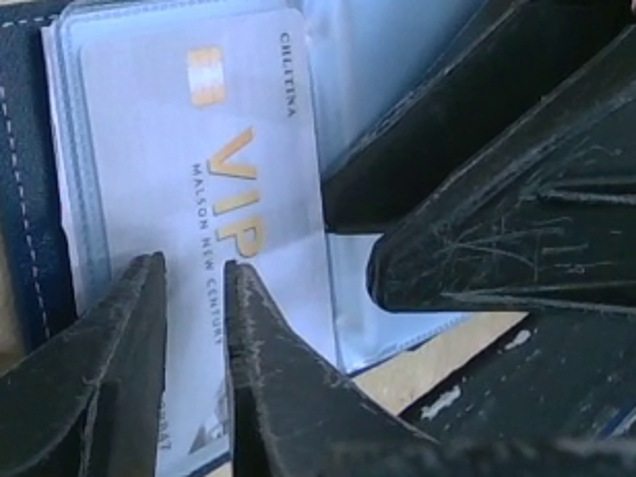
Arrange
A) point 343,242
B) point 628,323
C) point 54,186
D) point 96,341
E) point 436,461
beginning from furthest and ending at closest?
point 628,323, point 343,242, point 54,186, point 96,341, point 436,461

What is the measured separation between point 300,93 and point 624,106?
65 mm

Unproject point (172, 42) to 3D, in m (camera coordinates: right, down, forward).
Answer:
(-0.028, -0.037, 0.149)

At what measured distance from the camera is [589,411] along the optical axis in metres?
0.311

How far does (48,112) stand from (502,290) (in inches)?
3.58

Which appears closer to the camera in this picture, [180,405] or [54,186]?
[54,186]

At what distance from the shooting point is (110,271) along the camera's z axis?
14.9cm

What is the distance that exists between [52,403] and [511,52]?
0.447 feet

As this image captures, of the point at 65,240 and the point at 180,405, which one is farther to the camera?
the point at 180,405

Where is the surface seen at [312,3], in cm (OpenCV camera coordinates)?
(-0.1, -5.2, 17.4)

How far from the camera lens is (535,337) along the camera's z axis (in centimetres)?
27.8

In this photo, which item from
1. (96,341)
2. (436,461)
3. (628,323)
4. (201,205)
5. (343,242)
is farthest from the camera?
(628,323)

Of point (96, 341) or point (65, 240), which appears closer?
point (96, 341)

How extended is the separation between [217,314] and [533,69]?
0.090m

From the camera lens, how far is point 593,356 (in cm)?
30.9

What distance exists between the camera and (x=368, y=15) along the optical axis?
188mm

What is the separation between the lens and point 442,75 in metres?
0.181

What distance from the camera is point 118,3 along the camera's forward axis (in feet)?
0.461

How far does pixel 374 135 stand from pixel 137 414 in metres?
0.100

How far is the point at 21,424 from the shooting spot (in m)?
0.075

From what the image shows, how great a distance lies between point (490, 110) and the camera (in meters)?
0.187

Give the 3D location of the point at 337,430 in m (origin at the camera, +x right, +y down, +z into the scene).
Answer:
(0.002, 0.018, 0.078)

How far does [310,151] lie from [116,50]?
0.054 meters
